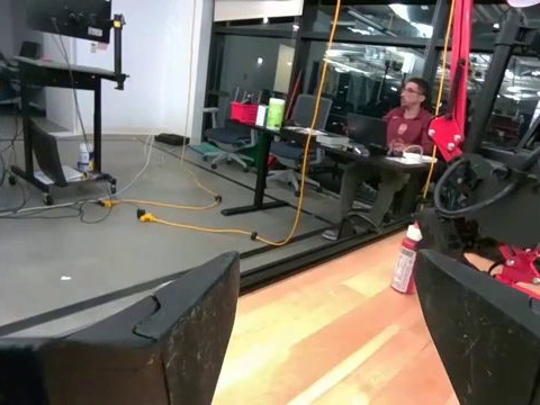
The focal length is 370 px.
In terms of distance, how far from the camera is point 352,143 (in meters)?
2.317

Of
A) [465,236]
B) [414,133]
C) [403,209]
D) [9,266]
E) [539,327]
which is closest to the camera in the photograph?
[539,327]

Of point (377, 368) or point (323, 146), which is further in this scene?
point (323, 146)

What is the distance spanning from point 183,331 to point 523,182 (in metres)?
0.308

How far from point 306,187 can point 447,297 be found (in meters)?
3.671

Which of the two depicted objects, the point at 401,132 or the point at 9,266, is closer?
the point at 9,266

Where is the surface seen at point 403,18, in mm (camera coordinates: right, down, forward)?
(1417, -1951, 3758)

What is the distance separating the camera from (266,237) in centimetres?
259.7

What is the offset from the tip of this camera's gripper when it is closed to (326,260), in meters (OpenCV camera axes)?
(0.072, 0.071, 0.459)

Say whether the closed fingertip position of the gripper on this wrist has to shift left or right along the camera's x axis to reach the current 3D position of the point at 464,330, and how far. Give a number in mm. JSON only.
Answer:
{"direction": "right", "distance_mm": 25}

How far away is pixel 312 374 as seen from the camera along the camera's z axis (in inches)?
13.27

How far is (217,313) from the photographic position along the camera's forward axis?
0.284ft

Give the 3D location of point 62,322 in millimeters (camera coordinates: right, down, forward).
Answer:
(-824, 479, 1501)

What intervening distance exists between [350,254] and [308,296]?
0.543 ft

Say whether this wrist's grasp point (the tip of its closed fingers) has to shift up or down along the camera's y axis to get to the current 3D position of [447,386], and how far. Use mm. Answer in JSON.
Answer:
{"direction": "down", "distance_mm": 160}

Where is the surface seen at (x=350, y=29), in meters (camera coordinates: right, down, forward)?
(0.913, -1.947, 4.048)

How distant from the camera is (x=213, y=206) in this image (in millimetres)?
3028

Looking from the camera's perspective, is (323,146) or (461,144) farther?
(323,146)

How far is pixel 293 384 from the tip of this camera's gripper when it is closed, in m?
0.260

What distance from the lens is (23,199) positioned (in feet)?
8.408

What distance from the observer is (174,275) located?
6.431 ft

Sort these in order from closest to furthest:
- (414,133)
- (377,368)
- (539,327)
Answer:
(539,327) → (377,368) → (414,133)

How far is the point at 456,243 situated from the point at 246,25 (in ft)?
15.174

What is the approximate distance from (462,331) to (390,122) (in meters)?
2.531

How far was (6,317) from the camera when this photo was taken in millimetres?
1489

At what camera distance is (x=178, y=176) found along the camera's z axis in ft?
12.038

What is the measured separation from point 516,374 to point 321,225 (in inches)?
116.46
